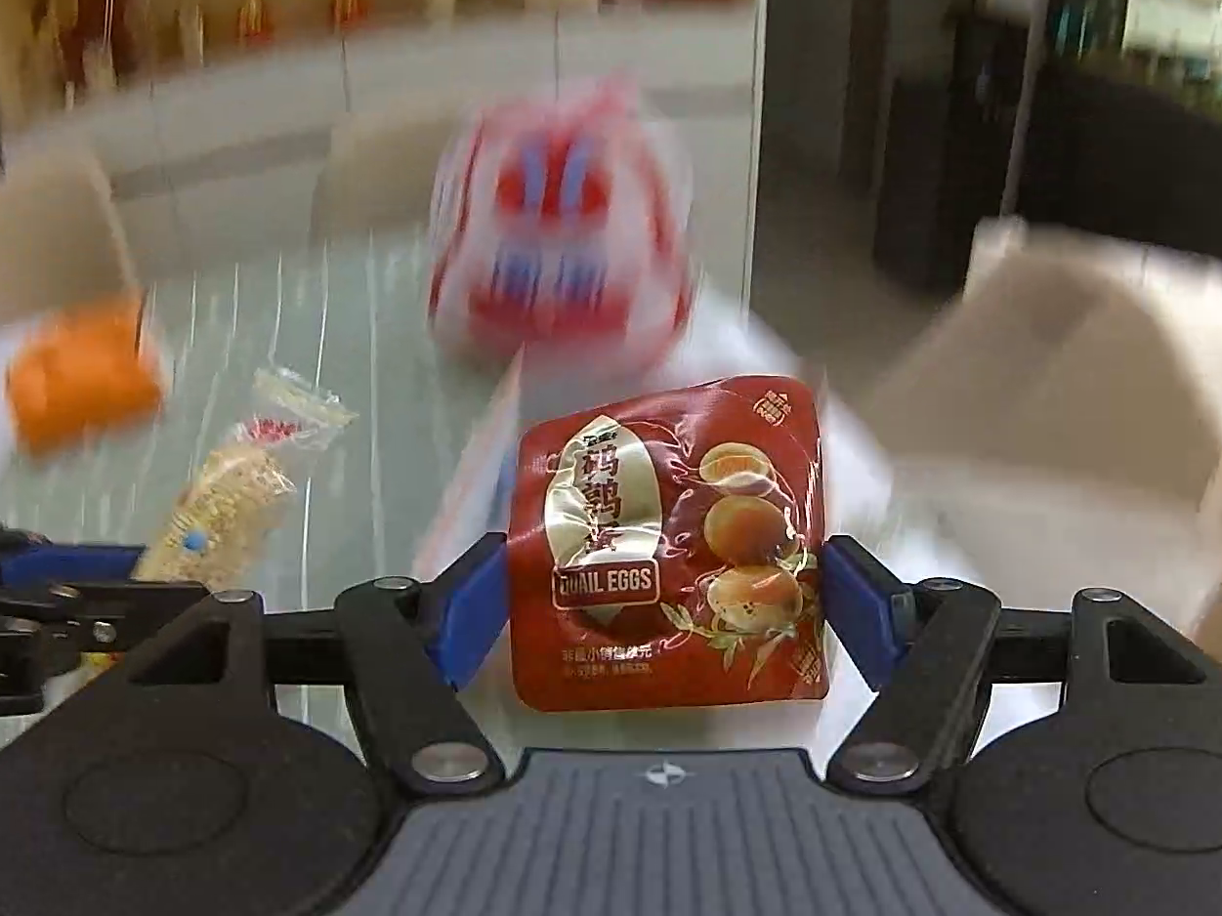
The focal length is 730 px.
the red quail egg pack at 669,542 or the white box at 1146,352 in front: red quail egg pack
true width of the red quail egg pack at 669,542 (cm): 6
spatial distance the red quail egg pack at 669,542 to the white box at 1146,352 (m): 0.49
